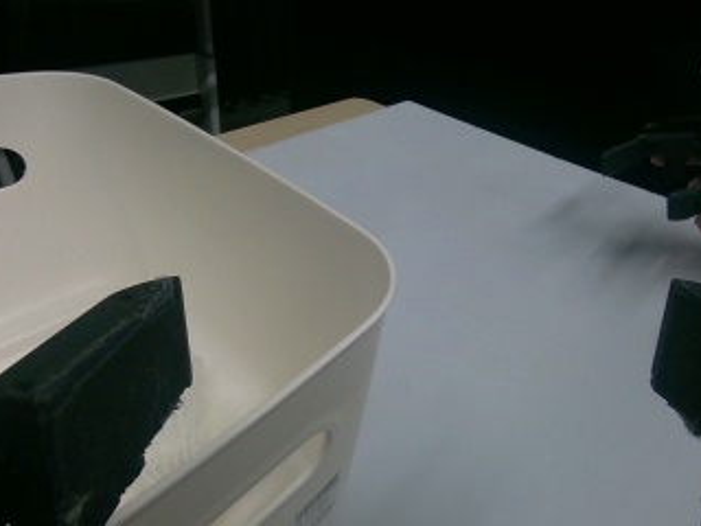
Let me know the depth of the spot at <452, 235>.
A: 82.3 cm
B: 46.2 cm

B

Let me know the depth of the spot at <673, 202>.
A: 35.9 cm
B: 19.9 cm
C: 11.1 cm

A

Let me know the depth of the spot at <334, 248>.
A: 19.2 cm
B: 41.7 cm

A

Let me know the depth of the spot at <327, 233>.
A: 4.8 cm
B: 9.5 cm
C: 19.1 cm
D: 38.2 cm

C

Let me know the depth of the spot at <478, 286>.
A: 10.8 cm
B: 20.8 cm
C: 40.2 cm

C

Let me know the depth of the spot at <5, 296>.
A: 30.6 cm
B: 15.1 cm
C: 125.5 cm
D: 62.0 cm

A

